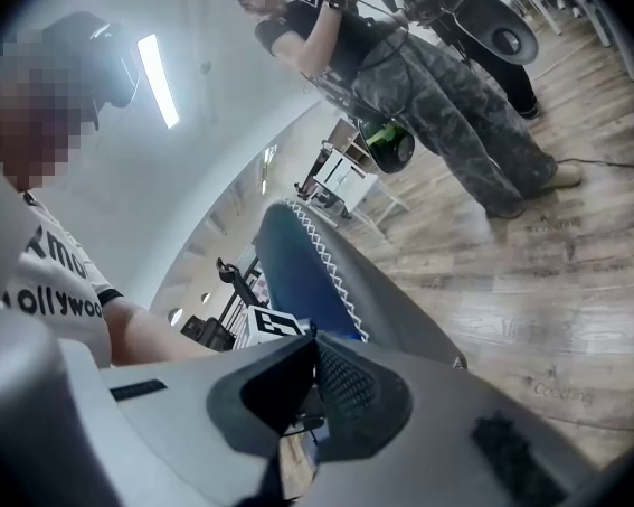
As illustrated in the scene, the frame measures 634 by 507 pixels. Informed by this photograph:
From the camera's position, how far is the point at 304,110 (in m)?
3.45

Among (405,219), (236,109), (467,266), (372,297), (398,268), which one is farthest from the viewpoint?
(236,109)

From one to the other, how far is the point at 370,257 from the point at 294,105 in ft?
14.14

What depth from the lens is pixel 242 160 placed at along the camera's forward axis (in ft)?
9.28

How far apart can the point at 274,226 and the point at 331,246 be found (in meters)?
0.11

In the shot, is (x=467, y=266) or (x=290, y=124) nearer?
(x=467, y=266)

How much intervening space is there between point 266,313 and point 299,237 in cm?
9.4

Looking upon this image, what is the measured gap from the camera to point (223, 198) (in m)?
2.78

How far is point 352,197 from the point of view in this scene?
1410 millimetres

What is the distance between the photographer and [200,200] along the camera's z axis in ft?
8.27

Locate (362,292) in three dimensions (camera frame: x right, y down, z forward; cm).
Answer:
(3.4, 2.9, 12.0)

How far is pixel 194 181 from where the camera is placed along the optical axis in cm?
250.5

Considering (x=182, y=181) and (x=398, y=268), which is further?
(x=182, y=181)

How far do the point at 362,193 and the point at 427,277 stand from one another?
2.724ft

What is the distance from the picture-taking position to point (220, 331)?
1531 millimetres

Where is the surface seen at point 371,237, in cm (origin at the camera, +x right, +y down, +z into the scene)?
(58.4, -16.6, 173.0)

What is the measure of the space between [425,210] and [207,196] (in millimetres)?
3194

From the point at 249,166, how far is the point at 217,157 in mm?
661

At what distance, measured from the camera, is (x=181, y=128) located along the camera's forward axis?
7.009 ft

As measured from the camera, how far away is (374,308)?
11.4cm

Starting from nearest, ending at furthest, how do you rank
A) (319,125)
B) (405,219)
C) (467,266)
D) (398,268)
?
(467,266) < (398,268) < (405,219) < (319,125)

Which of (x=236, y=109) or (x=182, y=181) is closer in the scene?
(x=182, y=181)

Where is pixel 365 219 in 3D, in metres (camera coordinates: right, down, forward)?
(0.426, -0.296, 1.434)
